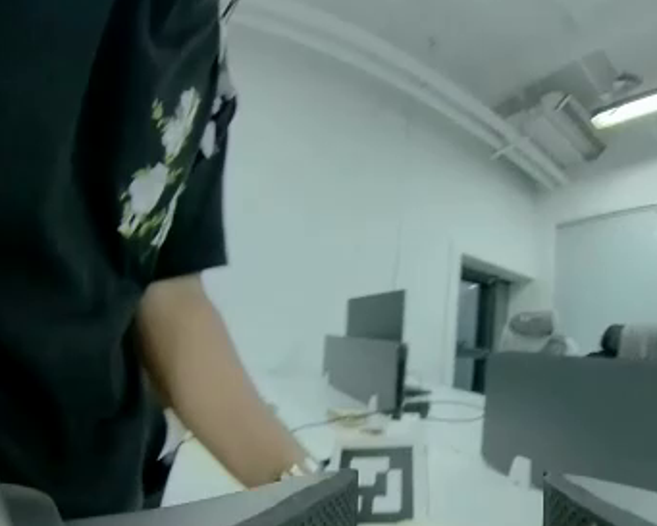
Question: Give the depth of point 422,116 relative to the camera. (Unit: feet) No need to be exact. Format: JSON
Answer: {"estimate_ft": 8}

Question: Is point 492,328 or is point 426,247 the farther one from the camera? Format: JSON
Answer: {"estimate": "point 492,328"}

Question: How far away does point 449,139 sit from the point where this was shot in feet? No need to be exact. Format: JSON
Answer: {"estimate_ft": 8}

